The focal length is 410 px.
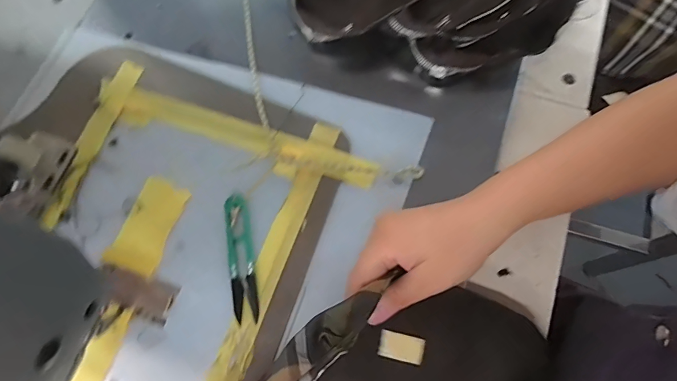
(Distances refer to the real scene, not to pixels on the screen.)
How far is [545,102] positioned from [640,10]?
0.325 metres

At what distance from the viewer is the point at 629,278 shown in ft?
3.177

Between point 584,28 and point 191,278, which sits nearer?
point 191,278

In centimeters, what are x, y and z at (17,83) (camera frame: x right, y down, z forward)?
(-32.6, -10.9, 42.1)

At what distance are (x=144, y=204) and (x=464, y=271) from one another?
10.88 inches

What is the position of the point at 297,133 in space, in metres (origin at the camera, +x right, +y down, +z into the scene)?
(-0.037, -0.052, 0.380)

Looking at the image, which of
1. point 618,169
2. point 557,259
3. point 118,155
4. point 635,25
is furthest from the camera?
point 635,25

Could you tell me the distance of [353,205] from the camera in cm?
35.8

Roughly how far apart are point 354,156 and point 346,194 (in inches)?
1.40

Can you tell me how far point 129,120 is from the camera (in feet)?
1.302

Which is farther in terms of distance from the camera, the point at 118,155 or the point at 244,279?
the point at 118,155

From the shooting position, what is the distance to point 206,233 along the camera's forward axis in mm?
357

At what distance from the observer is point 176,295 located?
339mm

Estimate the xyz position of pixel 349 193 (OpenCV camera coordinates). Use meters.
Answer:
(0.009, 0.003, 0.360)

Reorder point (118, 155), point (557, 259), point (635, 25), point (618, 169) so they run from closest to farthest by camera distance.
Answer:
point (618, 169) → point (557, 259) → point (118, 155) → point (635, 25)

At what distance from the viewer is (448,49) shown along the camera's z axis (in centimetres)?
38.0

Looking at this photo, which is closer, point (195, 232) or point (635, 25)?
point (195, 232)

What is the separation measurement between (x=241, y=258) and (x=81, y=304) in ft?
0.467

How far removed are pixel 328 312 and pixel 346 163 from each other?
0.502ft

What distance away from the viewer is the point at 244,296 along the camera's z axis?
0.334 meters

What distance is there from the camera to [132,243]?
0.354 meters

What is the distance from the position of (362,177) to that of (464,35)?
15.5cm

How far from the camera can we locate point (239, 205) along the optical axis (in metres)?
0.351
